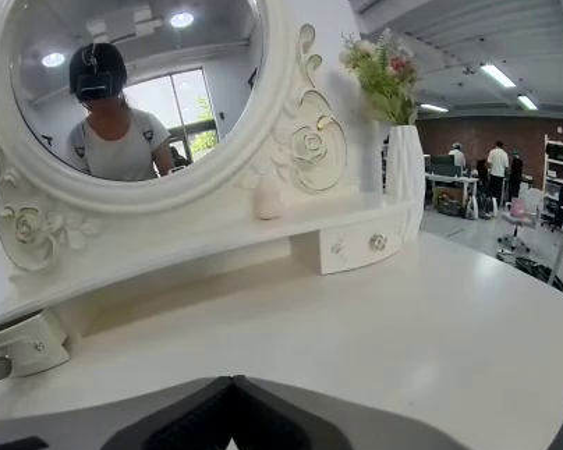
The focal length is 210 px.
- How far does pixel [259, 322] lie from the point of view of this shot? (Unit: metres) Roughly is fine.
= 0.22
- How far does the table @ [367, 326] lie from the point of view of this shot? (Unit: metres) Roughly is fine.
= 0.20
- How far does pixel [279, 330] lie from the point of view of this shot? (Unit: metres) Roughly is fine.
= 0.21
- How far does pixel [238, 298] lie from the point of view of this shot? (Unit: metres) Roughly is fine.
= 0.27
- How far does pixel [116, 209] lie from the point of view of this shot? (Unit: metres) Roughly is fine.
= 0.26
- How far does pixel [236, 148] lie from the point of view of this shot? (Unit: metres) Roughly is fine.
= 0.32
